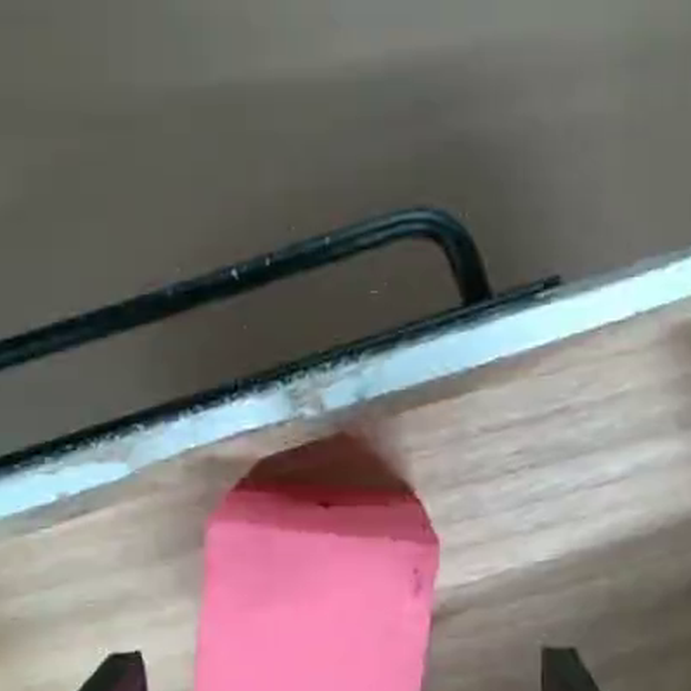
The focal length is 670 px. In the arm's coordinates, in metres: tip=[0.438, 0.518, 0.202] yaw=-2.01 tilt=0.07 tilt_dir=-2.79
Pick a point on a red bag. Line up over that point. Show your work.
Red bag: at (316, 589)
Where the gripper would land: (350, 620)
Gap right in the picture ≈ -0.009 m
Gap up in the picture ≈ 0.009 m
Picture right, in the arm's axes = (cos(yaw), sin(yaw)) = (cos(-2.01), sin(-2.01)) = (-0.425, -0.905)
Picture up, in the arm's axes = (-sin(yaw), cos(yaw)) = (0.905, -0.425)
Move = gap right × picture right + gap up × picture up = -0.009 × (-0.425, -0.905) + 0.009 × (0.905, -0.425) = (0.012, 0.004) m
New position = tip + move = (0.438, 0.518) + (0.012, 0.004) = (0.450, 0.522) m
Distance to move = √(0.012² + 0.004²) = 0.013 m
Lined up already (within 0.02 m)? 0.013 < 0.02, so yes
